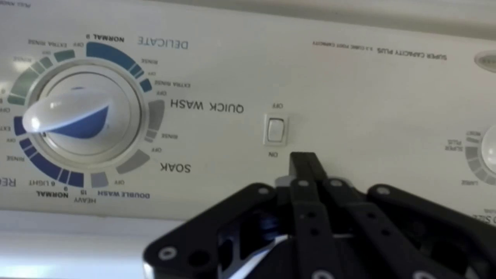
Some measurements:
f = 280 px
Q: Versus the small white rocker switch, is the large cycle dial further right or further left in the image?
A: left
Q: Please say whether the large cycle dial is narrow enough for gripper fingers that open to 100 mm. (Y/N)
A: Y
